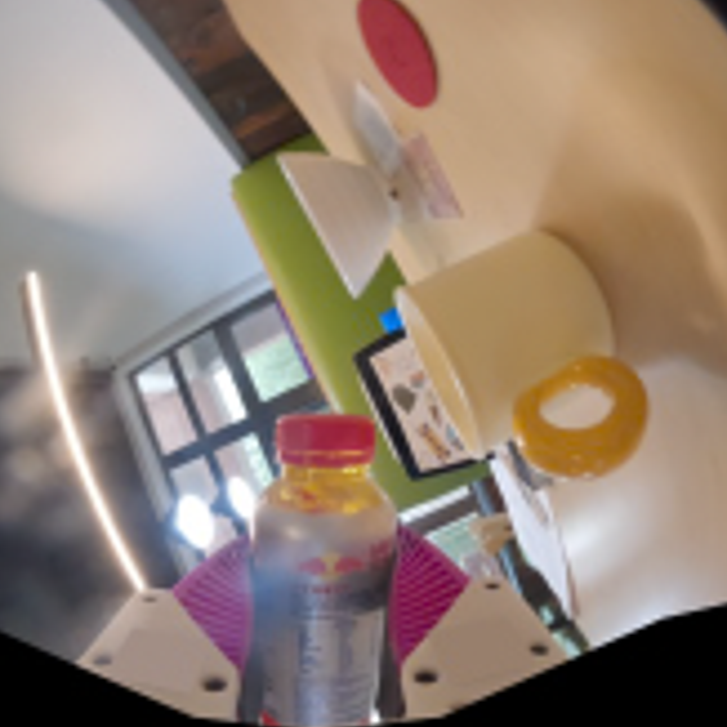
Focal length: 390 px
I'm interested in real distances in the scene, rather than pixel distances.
* **line length the spot at (532, 421) to the spot at (501, 323):** 4 centimetres.
* **white cup-like container visible:** 1.
